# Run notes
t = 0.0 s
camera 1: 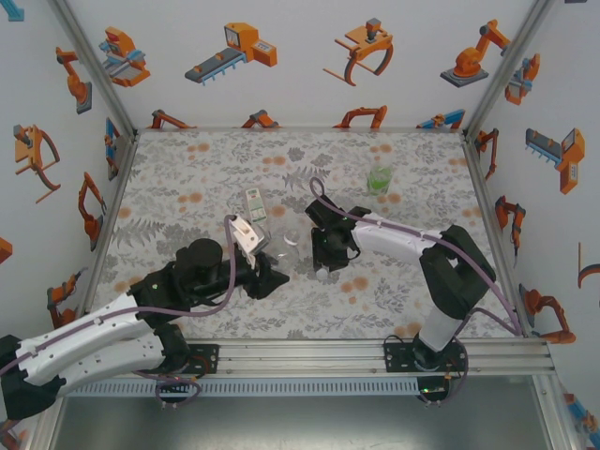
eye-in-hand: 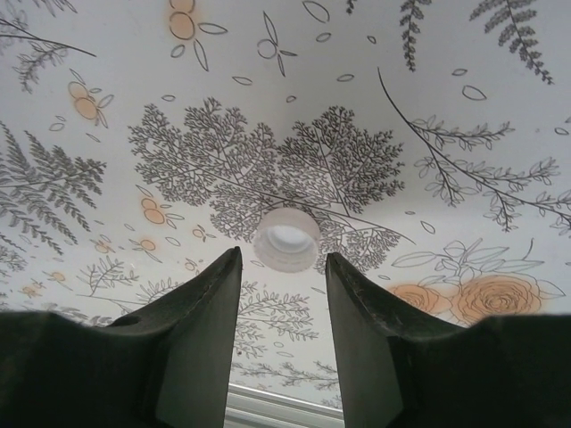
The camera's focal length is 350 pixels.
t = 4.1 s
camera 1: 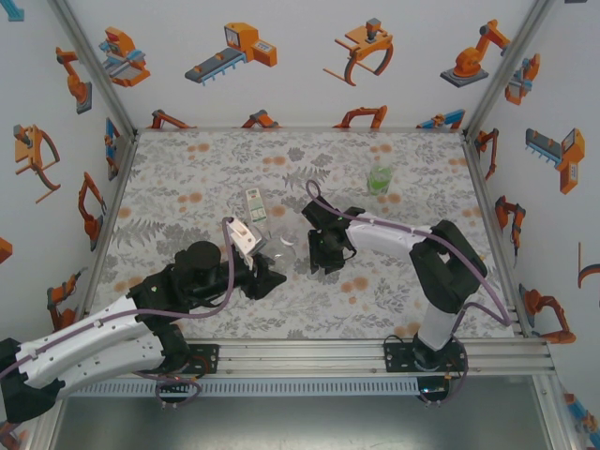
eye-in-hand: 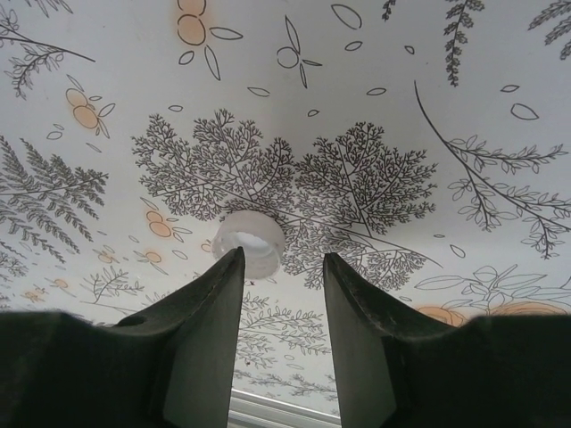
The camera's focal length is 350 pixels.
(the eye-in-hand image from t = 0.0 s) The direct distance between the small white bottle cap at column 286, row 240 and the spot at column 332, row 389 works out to 5.8 in.
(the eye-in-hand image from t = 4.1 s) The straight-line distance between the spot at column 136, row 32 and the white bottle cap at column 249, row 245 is 3.7 in.
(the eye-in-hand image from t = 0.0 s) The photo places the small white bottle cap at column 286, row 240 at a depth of 6.7 in.
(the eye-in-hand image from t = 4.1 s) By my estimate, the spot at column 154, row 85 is 4.9 in from the camera.
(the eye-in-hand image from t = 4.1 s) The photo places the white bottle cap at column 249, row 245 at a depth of 6.3 in.
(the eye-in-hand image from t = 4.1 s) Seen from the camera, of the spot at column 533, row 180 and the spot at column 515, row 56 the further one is the spot at column 533, row 180.
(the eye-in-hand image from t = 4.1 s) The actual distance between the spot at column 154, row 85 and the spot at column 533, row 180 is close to 5.3 in.
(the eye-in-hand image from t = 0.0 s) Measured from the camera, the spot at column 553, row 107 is 4.6 in away.
